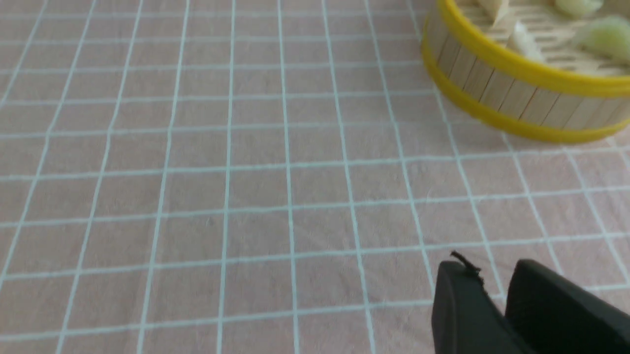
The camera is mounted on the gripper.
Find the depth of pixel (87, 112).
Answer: Looking through the camera, pixel (87, 112) is about 15.0 inches away.
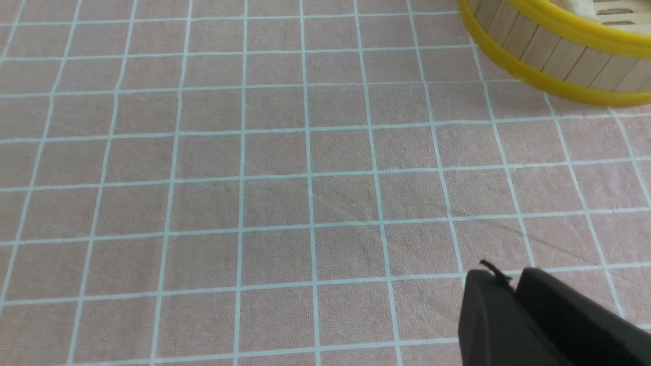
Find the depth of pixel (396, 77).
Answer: Looking through the camera, pixel (396, 77) is about 14.5 inches away.
